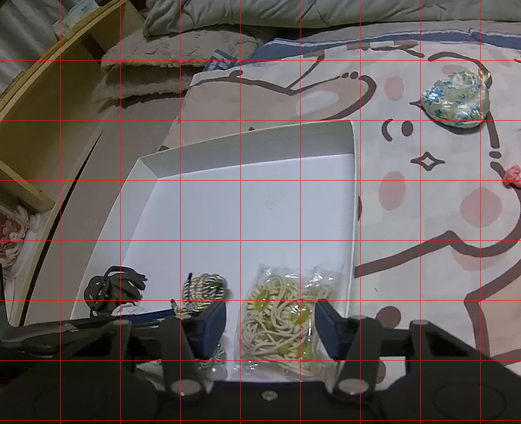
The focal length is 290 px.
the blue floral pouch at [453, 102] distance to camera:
24.8 cm
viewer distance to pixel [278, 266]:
26.5 cm
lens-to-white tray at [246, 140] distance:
33.2 cm
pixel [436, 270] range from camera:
19.6 cm
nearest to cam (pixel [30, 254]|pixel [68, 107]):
pixel [30, 254]
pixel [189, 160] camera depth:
38.3 cm
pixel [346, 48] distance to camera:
39.7 cm
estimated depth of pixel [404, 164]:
26.5 cm
